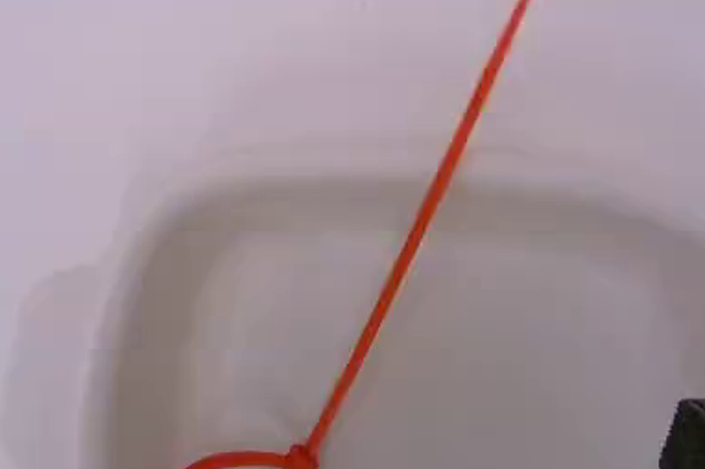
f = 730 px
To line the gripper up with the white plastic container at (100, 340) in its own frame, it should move 6.4 cm to the left and 5.8 cm down.
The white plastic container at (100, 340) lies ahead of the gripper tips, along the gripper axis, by 9.5 cm.
